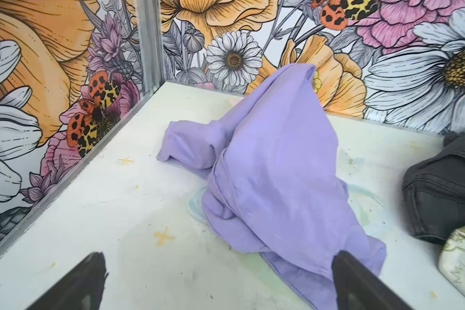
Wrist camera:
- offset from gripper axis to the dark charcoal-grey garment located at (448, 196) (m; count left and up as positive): [-0.289, -0.109]
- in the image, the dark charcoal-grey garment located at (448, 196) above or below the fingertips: above
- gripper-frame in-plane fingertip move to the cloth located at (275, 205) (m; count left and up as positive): [-0.062, -0.091]
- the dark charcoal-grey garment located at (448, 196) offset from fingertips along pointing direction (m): 0.163
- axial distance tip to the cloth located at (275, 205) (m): 0.133
